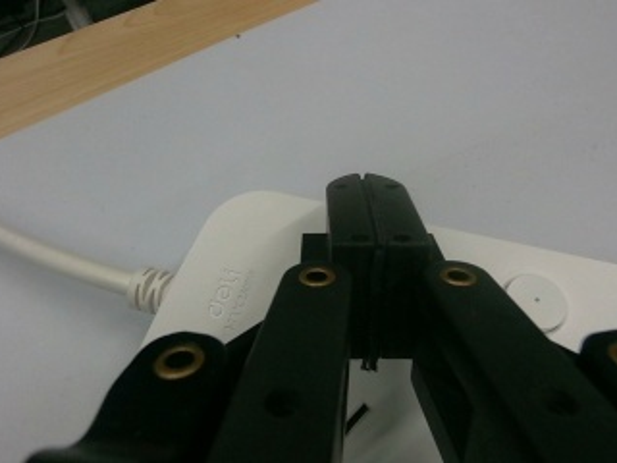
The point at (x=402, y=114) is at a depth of eighteen centimetres.
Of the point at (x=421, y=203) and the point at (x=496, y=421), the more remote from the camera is the point at (x=421, y=203).
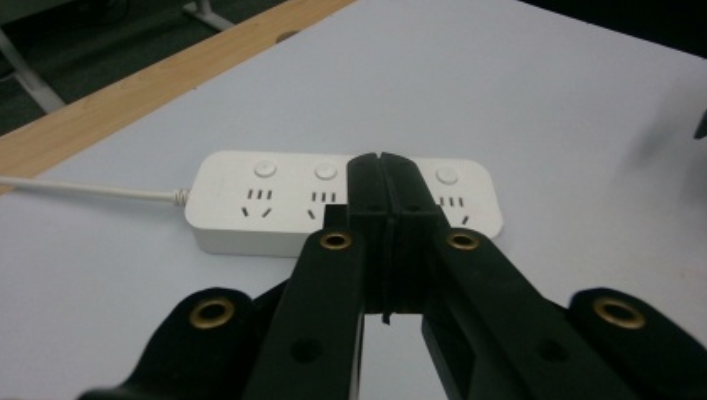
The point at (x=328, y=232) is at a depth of eight centimetres.
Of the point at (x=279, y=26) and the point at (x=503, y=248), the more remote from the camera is the point at (x=279, y=26).
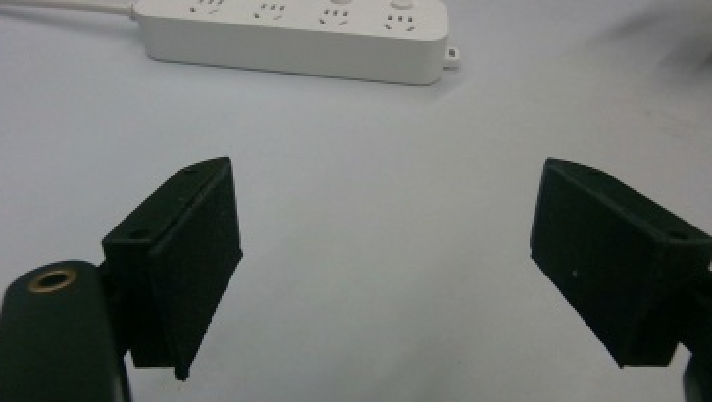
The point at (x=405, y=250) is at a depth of nineteen centimetres.
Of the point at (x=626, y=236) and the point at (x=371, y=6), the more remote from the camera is the point at (x=371, y=6).
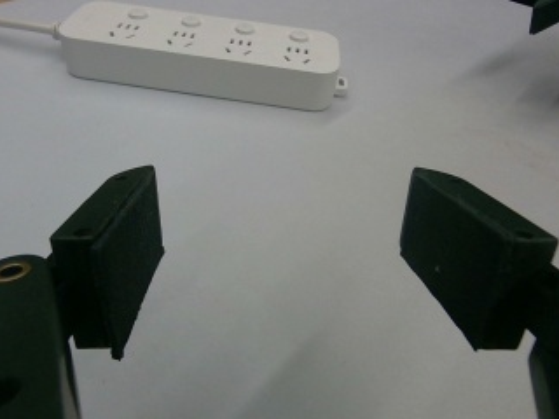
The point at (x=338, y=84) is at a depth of thirty centimetres.
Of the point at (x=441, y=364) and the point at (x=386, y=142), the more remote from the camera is the point at (x=386, y=142).
